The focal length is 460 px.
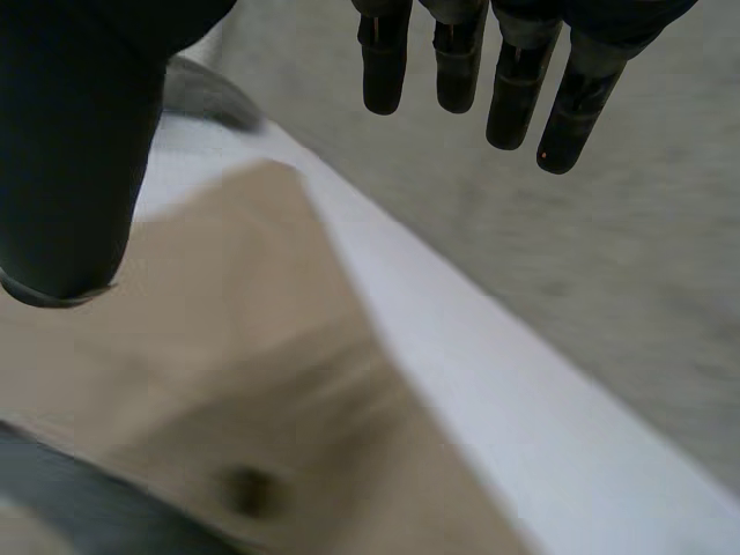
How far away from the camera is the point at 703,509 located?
0.49 meters

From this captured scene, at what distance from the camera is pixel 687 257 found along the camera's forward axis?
558 mm

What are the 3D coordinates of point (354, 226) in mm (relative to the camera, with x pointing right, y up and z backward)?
(-16, 66, -631)

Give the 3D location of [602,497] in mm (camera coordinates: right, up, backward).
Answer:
(211, -199, -402)

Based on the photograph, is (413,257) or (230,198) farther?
(413,257)

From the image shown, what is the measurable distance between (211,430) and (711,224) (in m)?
0.59

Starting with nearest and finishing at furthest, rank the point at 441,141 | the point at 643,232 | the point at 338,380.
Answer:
the point at 338,380
the point at 643,232
the point at 441,141

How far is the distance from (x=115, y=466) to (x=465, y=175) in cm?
59.4

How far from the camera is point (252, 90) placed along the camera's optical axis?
2.881ft

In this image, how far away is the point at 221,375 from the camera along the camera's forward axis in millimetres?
297

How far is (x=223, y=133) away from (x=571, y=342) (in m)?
0.58

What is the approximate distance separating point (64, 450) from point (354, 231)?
0.44 meters

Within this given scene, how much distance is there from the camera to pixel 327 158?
0.81m

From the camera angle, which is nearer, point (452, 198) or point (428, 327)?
point (428, 327)

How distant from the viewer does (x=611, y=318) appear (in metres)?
0.61

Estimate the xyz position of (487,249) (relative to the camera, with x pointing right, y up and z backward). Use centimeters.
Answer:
(18.3, 3.7, -68.7)

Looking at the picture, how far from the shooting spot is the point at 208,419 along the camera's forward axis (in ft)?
0.87

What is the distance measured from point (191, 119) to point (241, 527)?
0.55 m

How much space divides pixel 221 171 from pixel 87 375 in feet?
1.11

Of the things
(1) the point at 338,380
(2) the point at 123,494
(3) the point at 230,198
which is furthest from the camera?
(3) the point at 230,198

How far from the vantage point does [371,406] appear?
0.35 meters

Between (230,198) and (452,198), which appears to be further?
(452,198)

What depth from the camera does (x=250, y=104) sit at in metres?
0.74
